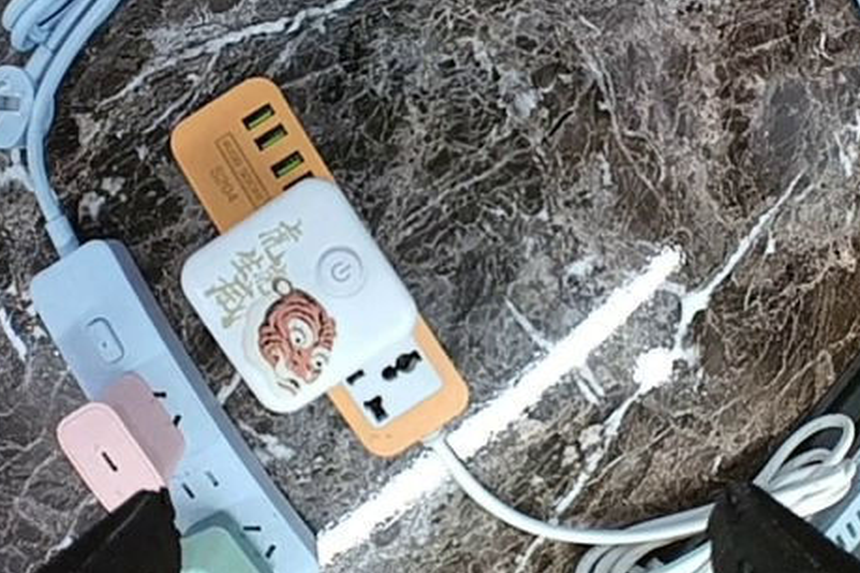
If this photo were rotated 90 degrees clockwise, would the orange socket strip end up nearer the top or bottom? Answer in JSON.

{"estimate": "top"}

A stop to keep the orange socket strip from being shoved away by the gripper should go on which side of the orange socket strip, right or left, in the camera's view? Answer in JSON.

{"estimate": "left"}

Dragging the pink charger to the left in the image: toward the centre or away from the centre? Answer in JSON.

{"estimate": "away from the centre"}

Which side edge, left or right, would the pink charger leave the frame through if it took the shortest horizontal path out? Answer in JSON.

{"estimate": "left"}

